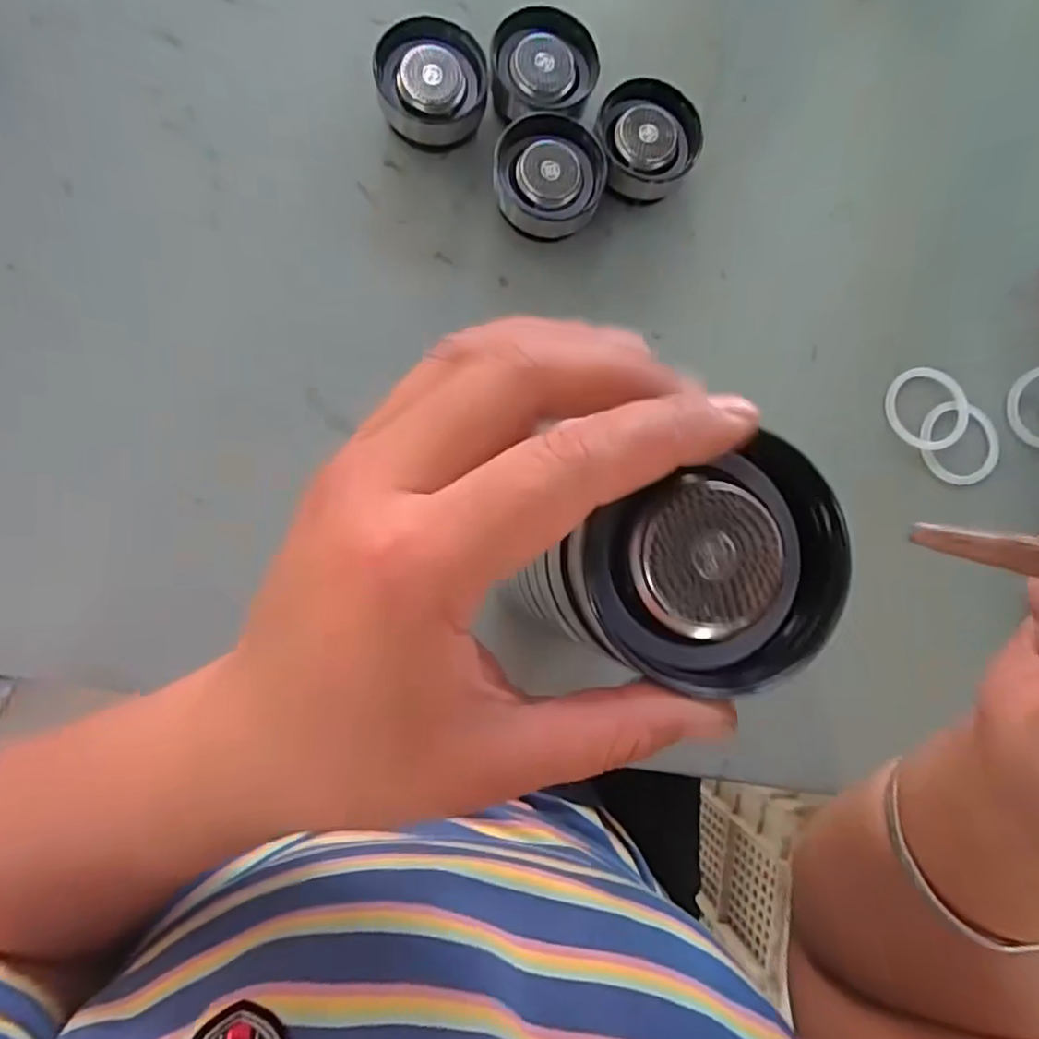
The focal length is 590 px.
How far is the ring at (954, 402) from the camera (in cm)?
41.2
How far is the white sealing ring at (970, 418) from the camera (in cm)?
40.9
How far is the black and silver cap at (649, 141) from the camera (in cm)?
38.7
